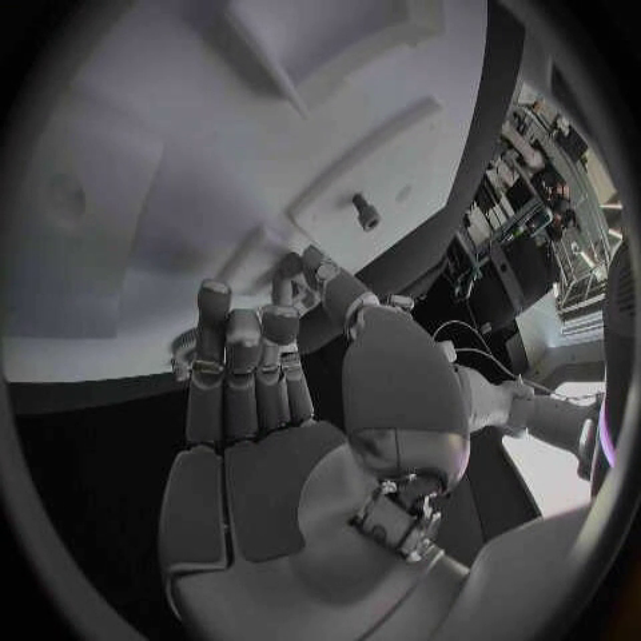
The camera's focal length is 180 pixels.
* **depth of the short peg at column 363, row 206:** 10.4 centimetres
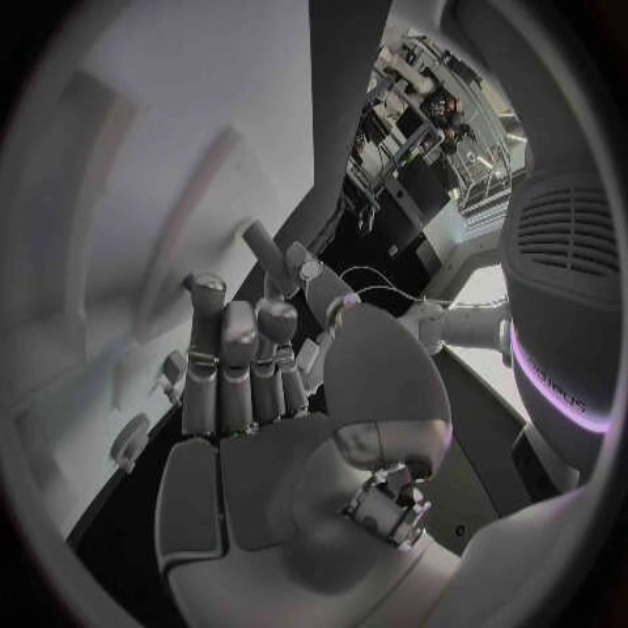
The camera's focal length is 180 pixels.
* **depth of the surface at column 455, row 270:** 208.9 centimetres
